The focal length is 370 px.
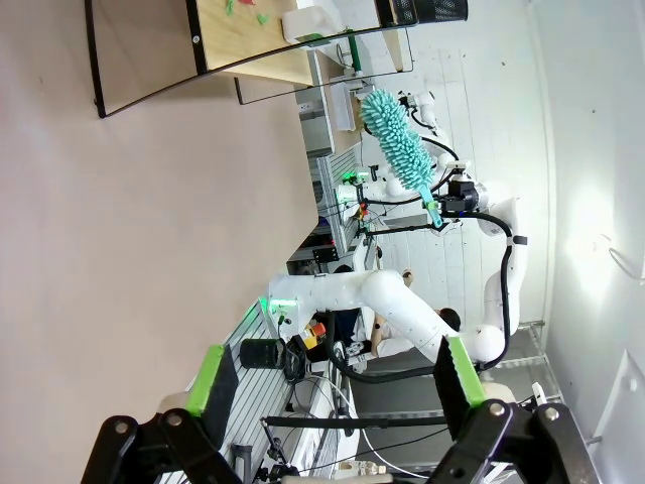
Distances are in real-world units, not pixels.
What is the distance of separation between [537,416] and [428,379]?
3583 mm

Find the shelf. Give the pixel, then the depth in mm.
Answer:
(243, 41), 380 mm

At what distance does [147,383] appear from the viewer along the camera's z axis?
1.299ft

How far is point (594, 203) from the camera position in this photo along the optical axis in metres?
2.178

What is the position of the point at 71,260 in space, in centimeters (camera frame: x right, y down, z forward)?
(-25.8, 1.3, 31.2)

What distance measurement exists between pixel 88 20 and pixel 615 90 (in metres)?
2.549

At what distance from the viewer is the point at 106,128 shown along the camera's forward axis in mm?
364

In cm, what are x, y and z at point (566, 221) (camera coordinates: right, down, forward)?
(216.4, -23.5, 274.2)

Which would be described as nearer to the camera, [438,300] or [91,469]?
[91,469]

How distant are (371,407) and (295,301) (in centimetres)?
255.1

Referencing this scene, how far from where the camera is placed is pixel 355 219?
235.5 cm

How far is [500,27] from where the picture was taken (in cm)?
258.7

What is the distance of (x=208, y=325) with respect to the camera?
546mm

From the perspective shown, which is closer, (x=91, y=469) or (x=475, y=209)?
(x=91, y=469)

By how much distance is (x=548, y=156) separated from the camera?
2.869 m

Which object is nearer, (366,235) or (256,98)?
(256,98)

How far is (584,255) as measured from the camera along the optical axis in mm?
2454

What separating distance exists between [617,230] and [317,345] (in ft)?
7.017
